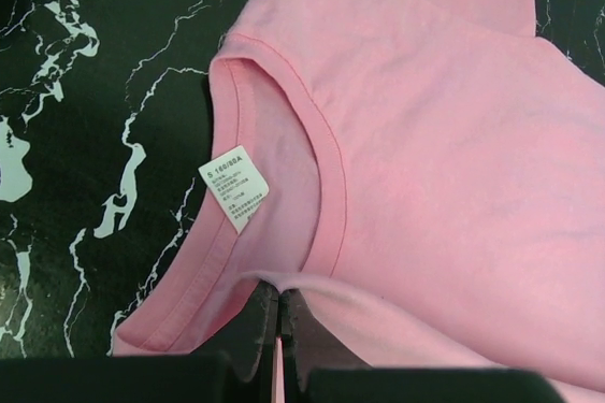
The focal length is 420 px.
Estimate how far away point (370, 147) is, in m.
0.275
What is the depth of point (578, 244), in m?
0.356
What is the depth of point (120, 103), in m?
0.215
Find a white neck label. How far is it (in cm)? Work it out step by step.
Location: (236, 189)
Opposite edges: (218, 157), (254, 211)
Size in the image = sqrt((254 - 218)^2 + (211 - 157)^2) = 65 px
Actual size: about 3.5 cm
Distance = focal length * actual size / size in the image = 420 * 3.5 / 65 = 22.6 cm
